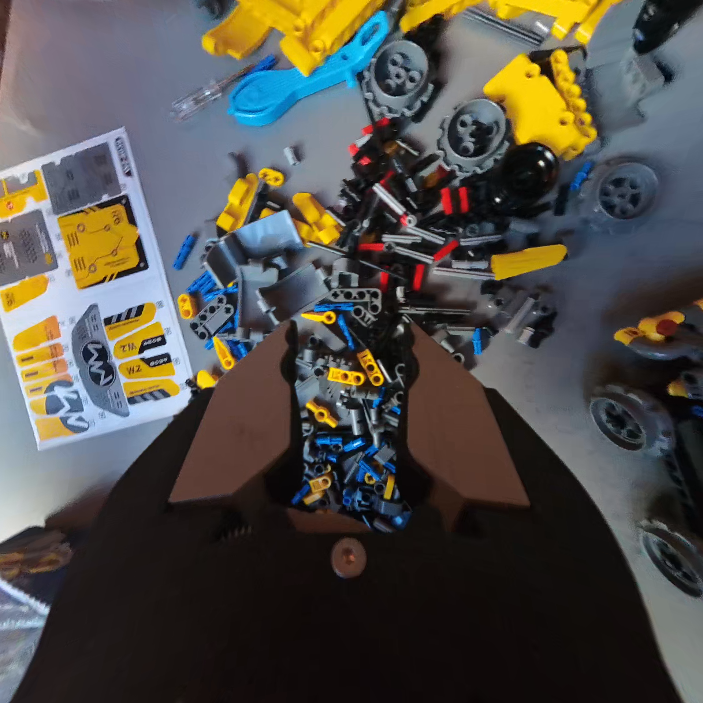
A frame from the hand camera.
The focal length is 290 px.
From the viewpoint of this photo, the sticker sheet located at (87, 296) is two hundred three millimetres away.
Of the spot at (135, 672) and the spot at (671, 454), the one in front from the camera's view is the spot at (135, 672).
From the spot at (337, 170) to the sticker sheet located at (87, 296) it is one hundred ninety millimetres.
As far as I can tell, the spot at (662, 48) is one hundred sixty-three millimetres from the camera.
The z-distance from the camera to the spot at (233, 411) is eighty-three millimetres.
